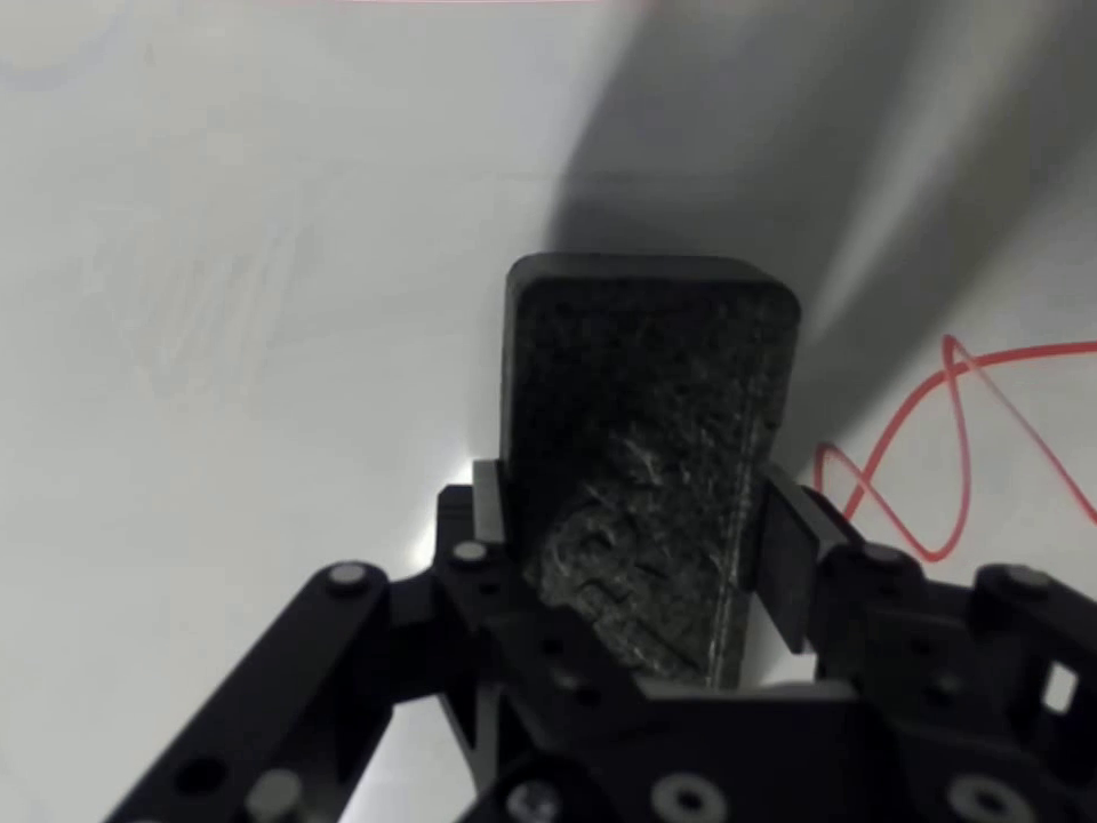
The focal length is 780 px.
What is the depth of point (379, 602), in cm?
11.4
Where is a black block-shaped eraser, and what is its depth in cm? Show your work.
Location: (653, 377)
Endpoints: (500, 435), (757, 480)
Span in the image = √((757 - 500)² + (480 - 435)²) = 261 px
Actual span ≈ 4.9 cm
Distance from the camera = focal length · actual span / span in the image = 780 · 4.9 / 261 = 14.6 cm
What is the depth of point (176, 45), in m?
0.174
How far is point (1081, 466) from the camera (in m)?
0.164
